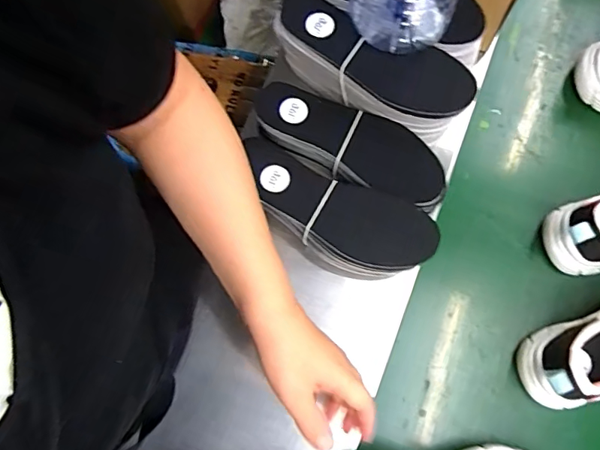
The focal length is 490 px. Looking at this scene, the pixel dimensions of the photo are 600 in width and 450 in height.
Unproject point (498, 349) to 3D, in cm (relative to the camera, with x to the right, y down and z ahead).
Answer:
(21.4, 13.4, 50.3)

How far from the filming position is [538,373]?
45.7 cm

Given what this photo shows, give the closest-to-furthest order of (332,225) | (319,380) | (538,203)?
1. (319,380)
2. (332,225)
3. (538,203)

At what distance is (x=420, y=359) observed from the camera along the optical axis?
19.95 inches

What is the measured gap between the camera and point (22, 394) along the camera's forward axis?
0.768ft

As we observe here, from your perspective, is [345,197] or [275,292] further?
[345,197]

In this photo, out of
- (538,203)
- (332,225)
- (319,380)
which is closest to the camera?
(319,380)

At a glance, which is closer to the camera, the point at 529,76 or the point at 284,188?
the point at 284,188

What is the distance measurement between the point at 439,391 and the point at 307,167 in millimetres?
271

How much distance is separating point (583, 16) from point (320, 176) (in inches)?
17.52

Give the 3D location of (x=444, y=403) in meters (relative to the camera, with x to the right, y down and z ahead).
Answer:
(0.152, 0.187, 0.496)

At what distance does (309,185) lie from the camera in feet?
1.602

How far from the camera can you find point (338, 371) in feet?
1.182

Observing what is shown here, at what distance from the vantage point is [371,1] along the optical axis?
1.621ft

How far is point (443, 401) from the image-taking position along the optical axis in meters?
0.496

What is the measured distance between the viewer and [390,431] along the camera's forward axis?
0.492 metres

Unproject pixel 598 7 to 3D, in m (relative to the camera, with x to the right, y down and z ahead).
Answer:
(0.399, -0.292, 0.615)

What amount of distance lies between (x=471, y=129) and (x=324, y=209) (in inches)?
9.03

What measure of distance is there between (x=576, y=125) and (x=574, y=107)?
2.3 cm

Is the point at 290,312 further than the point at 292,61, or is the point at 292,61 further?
the point at 292,61

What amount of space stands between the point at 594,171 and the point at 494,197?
132mm

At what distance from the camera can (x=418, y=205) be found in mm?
467

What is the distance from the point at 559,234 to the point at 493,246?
0.072 metres
